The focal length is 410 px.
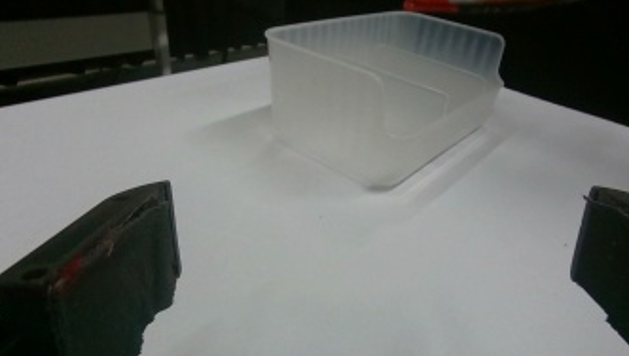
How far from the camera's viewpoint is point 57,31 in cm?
155.4

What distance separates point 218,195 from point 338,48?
20.4 cm

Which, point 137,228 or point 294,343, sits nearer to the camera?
point 137,228

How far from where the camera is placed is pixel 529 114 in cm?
48.9

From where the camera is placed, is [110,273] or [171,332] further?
[171,332]

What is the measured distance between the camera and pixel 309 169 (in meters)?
0.337

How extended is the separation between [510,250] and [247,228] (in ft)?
0.586

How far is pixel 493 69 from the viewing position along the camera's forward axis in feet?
1.399

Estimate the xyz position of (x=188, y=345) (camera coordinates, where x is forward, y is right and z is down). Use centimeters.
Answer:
(19.5, -5.9, 7.9)

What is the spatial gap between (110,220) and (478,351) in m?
0.196

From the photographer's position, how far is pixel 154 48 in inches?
70.74

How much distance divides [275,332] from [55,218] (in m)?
0.161

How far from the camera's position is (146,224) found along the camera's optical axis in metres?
0.077

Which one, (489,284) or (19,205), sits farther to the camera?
(19,205)

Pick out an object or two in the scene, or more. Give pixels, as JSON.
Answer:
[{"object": "tub", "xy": [389, 91]}]

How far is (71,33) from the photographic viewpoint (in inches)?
62.45

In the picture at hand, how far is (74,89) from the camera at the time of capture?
192.9 centimetres

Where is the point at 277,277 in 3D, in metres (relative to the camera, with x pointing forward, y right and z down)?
(0.236, -0.021, 0.057)
